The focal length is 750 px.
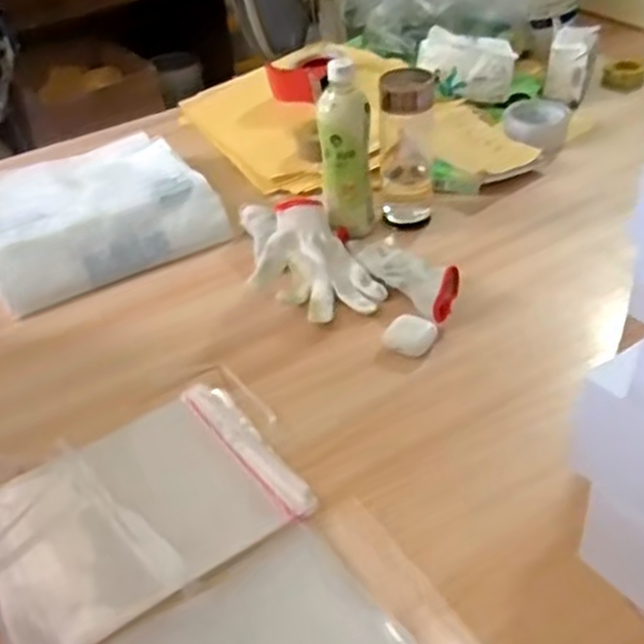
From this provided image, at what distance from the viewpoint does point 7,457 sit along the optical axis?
2.359 ft

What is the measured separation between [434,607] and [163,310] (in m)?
0.487

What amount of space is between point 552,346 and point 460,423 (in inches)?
4.71

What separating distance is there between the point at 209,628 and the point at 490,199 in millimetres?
698

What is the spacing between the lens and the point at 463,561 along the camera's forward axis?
0.654 metres

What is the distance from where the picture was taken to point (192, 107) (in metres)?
1.341

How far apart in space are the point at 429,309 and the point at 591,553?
13.01 inches

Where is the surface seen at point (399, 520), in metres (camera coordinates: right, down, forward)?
(0.070, 0.180, 0.676)

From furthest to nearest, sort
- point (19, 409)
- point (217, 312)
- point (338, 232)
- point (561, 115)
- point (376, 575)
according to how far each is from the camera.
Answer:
1. point (561, 115)
2. point (338, 232)
3. point (217, 312)
4. point (19, 409)
5. point (376, 575)

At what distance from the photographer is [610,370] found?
48.1 centimetres

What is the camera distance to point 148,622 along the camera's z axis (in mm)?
551

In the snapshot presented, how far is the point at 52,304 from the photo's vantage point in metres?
0.897

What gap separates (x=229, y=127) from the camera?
4.079 feet

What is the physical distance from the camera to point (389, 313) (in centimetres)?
84.8

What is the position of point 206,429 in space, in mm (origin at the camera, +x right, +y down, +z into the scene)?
(-107, 100, 691)

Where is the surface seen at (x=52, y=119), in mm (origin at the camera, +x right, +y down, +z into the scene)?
(-887, -664, 2484)

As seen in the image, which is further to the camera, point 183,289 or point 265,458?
point 183,289

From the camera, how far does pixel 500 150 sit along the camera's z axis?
1067 mm

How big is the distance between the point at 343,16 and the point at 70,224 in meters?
0.801

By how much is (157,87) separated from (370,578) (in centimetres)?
228.9

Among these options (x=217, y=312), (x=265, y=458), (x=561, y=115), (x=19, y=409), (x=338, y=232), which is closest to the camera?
(x=265, y=458)

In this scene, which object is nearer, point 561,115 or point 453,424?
point 453,424

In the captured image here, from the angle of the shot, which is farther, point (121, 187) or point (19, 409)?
point (121, 187)
